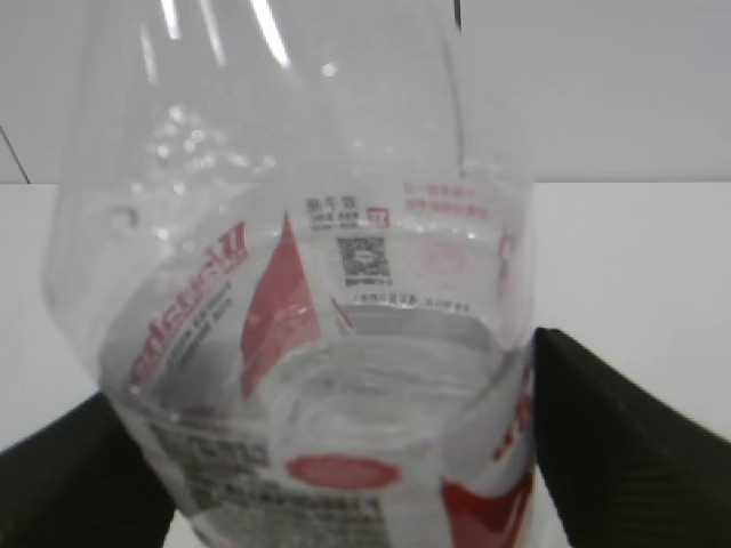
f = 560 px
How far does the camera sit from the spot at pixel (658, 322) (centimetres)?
25.7 centimetres
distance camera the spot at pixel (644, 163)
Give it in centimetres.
35.5 centimetres
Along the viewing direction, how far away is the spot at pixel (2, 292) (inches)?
14.4 inches
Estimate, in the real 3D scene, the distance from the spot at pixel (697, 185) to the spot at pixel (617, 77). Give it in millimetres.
84 millimetres
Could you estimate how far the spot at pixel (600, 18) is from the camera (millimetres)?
312 millimetres
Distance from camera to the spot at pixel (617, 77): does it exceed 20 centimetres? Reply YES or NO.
YES
